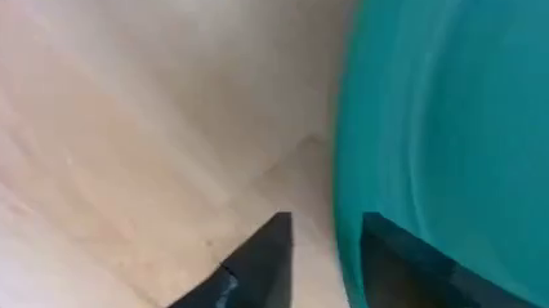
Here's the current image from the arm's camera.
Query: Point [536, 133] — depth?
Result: The estimated depth of point [536, 133] from the camera is 14.1 cm.
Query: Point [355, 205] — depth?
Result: The estimated depth of point [355, 205] from the camera is 14.3 cm.
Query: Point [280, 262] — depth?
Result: The estimated depth of point [280, 262] from the camera is 7.7 cm.
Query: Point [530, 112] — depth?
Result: The estimated depth of point [530, 112] from the camera is 13.9 cm.
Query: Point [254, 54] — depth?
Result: The estimated depth of point [254, 54] from the camera is 13.3 cm.
